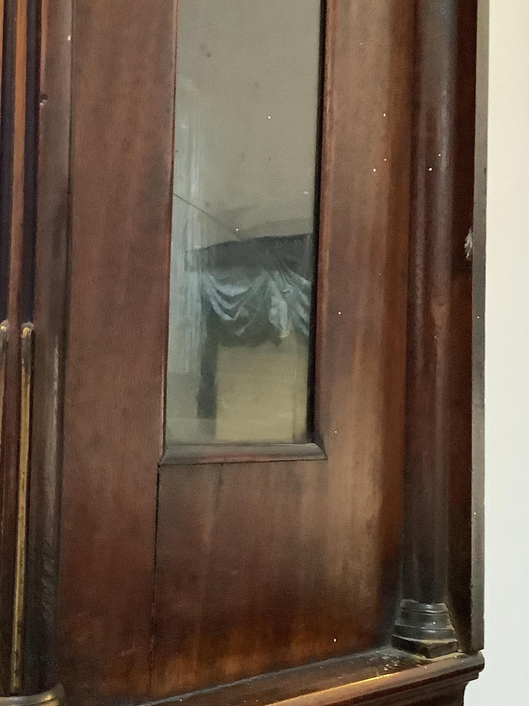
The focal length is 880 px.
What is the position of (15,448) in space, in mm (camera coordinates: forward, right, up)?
(440, -125, -48)

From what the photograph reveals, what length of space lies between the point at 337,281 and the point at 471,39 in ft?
0.78

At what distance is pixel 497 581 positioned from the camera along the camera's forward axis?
36.6 inches

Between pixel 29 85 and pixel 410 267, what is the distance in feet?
1.12

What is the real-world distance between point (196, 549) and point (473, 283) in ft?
1.04

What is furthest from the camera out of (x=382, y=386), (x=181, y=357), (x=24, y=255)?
(x=382, y=386)

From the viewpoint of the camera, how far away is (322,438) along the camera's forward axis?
2.01 ft

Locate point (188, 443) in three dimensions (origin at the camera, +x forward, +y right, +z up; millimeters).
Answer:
(539, -47, -56)

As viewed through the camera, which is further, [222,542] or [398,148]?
[398,148]

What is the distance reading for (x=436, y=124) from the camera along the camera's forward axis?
0.69 m

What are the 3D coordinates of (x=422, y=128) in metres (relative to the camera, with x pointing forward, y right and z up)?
(0.69, 0.12, 0.18)

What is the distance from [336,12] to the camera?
634mm

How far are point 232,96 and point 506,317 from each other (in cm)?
49

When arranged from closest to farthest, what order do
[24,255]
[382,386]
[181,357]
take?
[24,255] → [181,357] → [382,386]

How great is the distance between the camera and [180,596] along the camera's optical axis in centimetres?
52

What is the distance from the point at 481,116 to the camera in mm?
704

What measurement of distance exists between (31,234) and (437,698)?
45 centimetres

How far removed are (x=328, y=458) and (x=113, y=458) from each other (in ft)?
0.59

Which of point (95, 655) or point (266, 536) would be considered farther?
point (266, 536)

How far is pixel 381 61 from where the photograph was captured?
0.67 m

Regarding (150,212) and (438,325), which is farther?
(438,325)

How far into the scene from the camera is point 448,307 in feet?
2.26

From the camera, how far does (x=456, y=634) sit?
2.19ft
